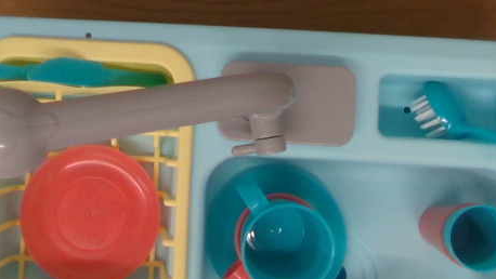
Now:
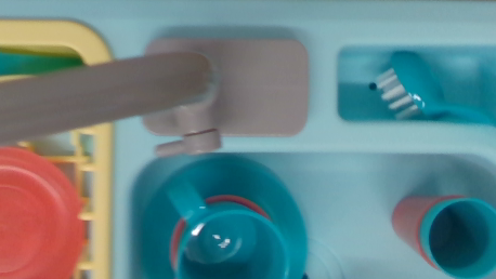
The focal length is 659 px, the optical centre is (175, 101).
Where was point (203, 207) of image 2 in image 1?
[265, 200]
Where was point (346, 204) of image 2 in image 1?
[379, 209]
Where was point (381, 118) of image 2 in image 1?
[414, 136]
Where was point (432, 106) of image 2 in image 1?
[457, 128]
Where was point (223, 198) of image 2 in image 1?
[279, 195]
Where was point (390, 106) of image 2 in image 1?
[421, 126]
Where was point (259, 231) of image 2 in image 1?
[308, 225]
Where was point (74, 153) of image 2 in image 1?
[153, 154]
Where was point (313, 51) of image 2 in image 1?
[360, 77]
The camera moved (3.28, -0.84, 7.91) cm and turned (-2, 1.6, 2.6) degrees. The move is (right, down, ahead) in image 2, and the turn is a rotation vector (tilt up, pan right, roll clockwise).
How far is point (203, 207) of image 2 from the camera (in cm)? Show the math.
Match in image 1: (265, 200)
Lens distortion: small
With the camera's turn undone = (265, 200) rotated by (2, -1.6, -2.6) degrees = (250, 173)
Disparity in x = 250 - 203 = 47 px
Pixels from centre = 250 - 175 = 75 px
Depth = (focal length * move right - pixels from centre * move ahead) / disparity = (659 * 3.28 - 75 * 7.91) / 47 = (2161.52 - 593.25) / 47 = 1568.27 / 47 = 33.4 cm
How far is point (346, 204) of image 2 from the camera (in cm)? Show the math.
Match in image 1: (379, 209)
Lens distortion: small
With the camera's turn undone = (379, 209) rotated by (2, -1.6, -2.6) degrees = (362, 176)
Disparity in y = 176 - 204 = -28 px
Pixels from centre = 176 - 101 = 75 px
Depth = (focal length * move down - pixels from centre * move ahead) / disparity = (659 * (-0.84) - 75 * 7.91) / (-28) = (-553.56 - 593.25) / (-28) = -1146.81 / (-28) = 41.0 cm
